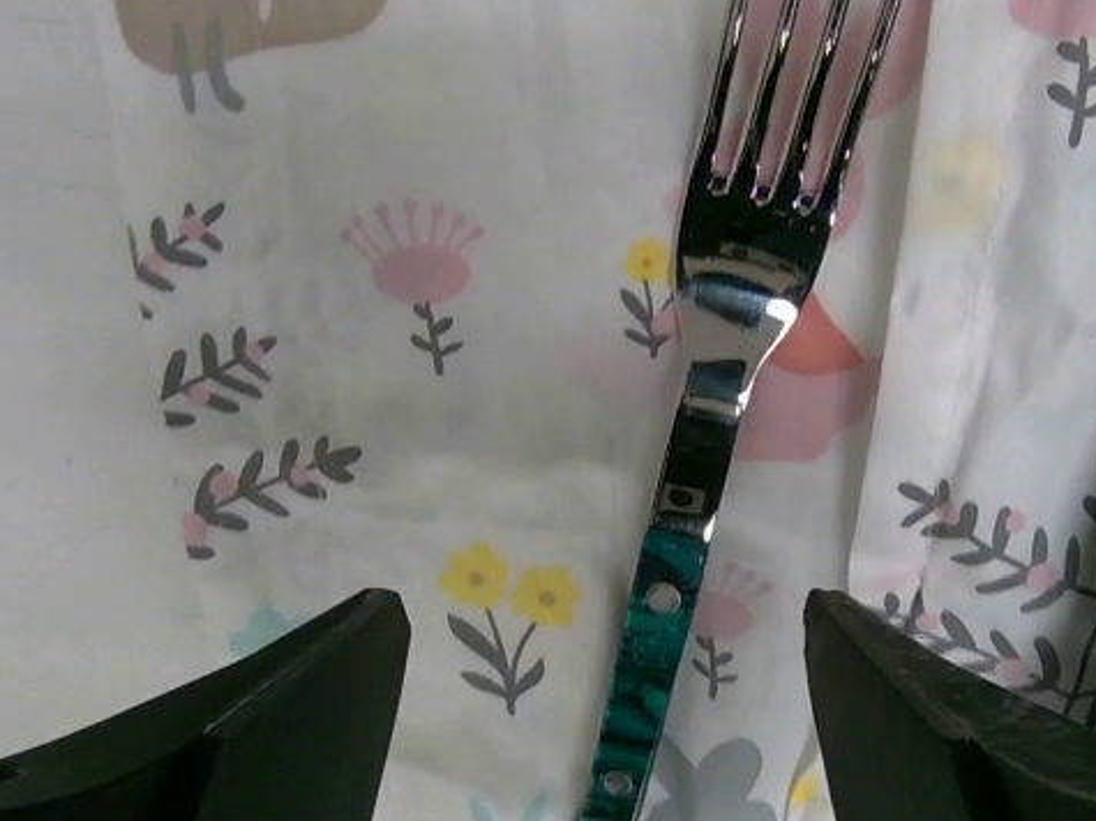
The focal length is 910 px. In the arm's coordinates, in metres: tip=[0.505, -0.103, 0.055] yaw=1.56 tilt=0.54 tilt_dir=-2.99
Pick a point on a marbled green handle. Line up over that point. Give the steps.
Marbled green handle: pixel (642, 686)
Going straight down, the gripper lands at: (614, 555)
Offset right in the picture ~ 0.005 m
Offset up in the picture ~ -0.024 m
Picture right, in the arm's axes = (cos(yaw), sin(yaw)) = (cos(1.56), sin(1.56)) = (0.011, 1.000)
Picture up, in the arm's axes = (-sin(yaw), cos(yaw)) = (-1.000, 0.011)
Move = offset right * picture right + offset up * picture up = 0.005 * (0.011, 1.000) + (-0.024) * (-1.000, 0.011) = (0.024, 0.005) m
Target = tip + move = (0.505, -0.103) + (0.024, 0.005) = (0.529, -0.098) m
Distance to move = sqrt(0.024**2 + 0.005**2) = 0.025 m
Lined up already (within 0.02 m)? 0.025 >= 0.02, so no
